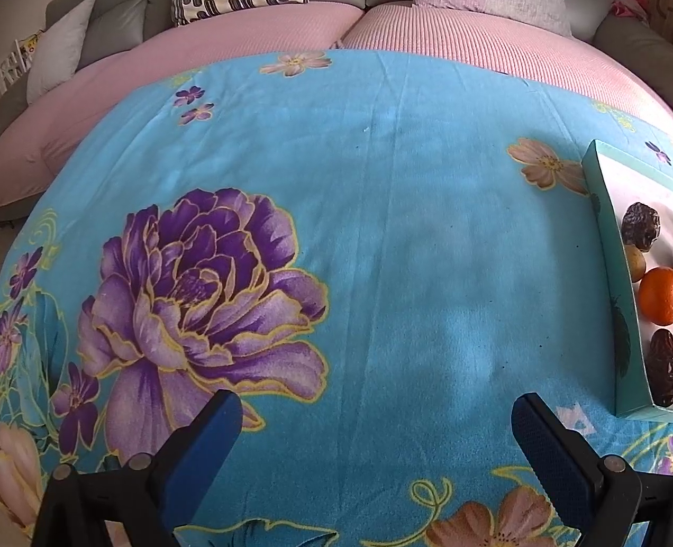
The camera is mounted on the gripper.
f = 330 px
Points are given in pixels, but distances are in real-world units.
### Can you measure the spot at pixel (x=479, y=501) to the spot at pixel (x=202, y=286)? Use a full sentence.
A straight line from the spot at pixel (x=479, y=501) to the spot at pixel (x=202, y=286) would be 18.5 cm long.

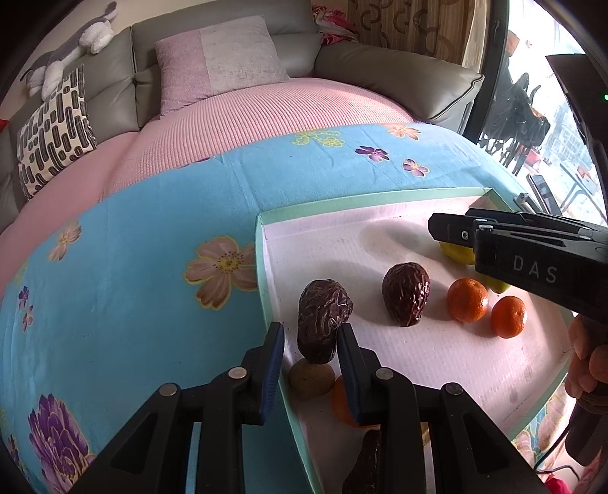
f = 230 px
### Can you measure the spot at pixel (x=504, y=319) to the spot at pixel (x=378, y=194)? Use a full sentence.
A straight line from the spot at pixel (x=504, y=319) to the spot at pixel (x=378, y=194) would be 15.6 cm long.

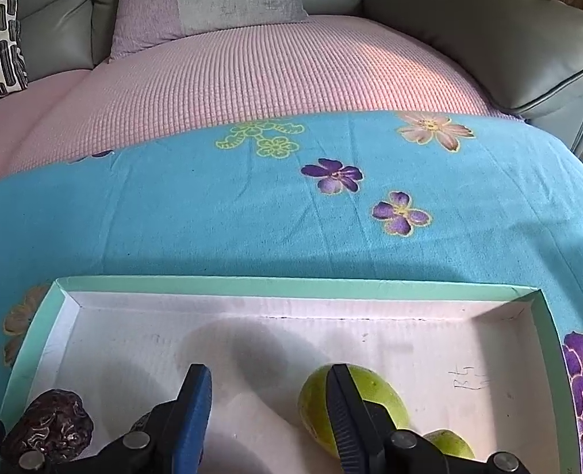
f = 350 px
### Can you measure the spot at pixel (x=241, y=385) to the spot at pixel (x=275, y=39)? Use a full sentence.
A straight line from the spot at pixel (x=241, y=385) to the spot at pixel (x=275, y=39) would be 53.6 cm long.

